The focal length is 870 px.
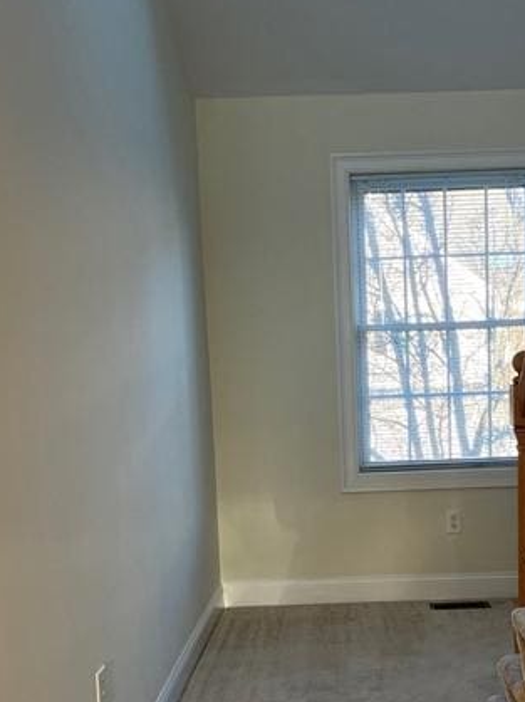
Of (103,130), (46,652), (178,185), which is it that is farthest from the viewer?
(178,185)

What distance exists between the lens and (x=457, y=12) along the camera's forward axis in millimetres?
3690

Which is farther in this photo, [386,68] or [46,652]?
[386,68]

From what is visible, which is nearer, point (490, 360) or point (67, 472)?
point (67, 472)

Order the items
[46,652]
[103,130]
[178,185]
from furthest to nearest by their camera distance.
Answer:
[178,185]
[103,130]
[46,652]

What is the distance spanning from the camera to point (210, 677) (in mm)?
3157

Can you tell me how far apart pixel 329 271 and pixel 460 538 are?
1.41m

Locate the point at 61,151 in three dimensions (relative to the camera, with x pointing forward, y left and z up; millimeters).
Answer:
(2136, 460, 451)

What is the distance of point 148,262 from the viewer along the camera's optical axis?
3.03m

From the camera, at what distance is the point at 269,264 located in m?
4.13

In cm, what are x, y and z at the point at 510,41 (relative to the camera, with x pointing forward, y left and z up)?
(379, -106, 130)

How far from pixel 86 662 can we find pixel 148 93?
78.4 inches

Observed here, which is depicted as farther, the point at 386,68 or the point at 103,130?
the point at 386,68

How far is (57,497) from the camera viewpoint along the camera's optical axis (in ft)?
6.30

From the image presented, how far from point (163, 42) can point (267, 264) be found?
105 cm

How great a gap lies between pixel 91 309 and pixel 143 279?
25.7 inches

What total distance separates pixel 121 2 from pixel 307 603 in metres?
2.64

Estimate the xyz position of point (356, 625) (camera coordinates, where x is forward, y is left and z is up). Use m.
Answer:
(3.68, -0.41, -1.20)

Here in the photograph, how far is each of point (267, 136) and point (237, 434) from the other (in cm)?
137

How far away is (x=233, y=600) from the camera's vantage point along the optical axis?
409 cm

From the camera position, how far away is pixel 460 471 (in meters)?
4.03

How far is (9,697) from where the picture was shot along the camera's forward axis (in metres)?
1.57

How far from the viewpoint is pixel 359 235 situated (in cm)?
414
